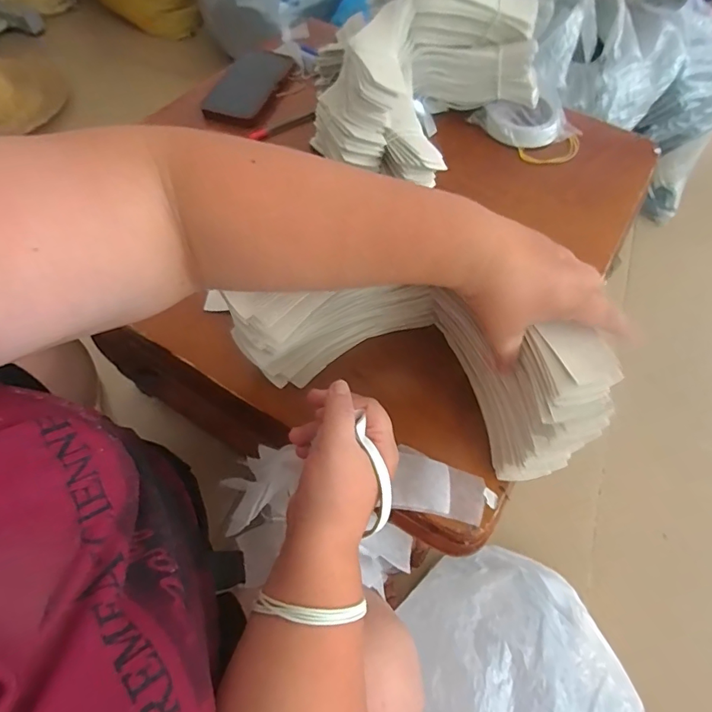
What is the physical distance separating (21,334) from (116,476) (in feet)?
0.328

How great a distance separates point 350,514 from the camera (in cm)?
30.7

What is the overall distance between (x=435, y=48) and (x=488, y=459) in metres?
0.531

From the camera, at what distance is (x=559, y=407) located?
1.077ft

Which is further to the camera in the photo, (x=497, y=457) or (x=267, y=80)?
(x=267, y=80)

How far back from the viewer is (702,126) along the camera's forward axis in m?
1.017

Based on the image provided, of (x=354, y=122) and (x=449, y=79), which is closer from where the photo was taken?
(x=354, y=122)

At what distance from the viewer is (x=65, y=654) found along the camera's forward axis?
0.204 metres

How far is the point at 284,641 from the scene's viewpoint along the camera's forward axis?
11.49 inches

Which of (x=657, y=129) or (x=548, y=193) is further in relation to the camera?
(x=657, y=129)

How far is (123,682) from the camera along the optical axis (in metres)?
0.210

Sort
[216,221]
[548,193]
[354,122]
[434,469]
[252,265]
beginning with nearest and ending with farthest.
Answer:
[216,221] < [252,265] < [434,469] < [354,122] < [548,193]

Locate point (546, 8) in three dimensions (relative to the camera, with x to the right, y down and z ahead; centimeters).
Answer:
(38.0, -69.2, 87.7)

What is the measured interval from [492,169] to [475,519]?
444mm

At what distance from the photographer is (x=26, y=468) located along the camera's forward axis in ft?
0.725

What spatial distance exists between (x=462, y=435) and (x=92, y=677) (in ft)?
1.031

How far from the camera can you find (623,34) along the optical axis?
870 millimetres

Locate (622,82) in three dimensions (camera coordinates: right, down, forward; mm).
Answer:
(552, -568, 912)

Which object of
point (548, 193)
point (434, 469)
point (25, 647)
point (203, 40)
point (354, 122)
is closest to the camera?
point (25, 647)

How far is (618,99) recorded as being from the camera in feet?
3.017

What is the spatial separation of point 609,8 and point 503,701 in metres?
1.206

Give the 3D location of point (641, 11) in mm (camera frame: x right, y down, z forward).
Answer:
(604, -729, 924)

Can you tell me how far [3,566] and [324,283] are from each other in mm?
208
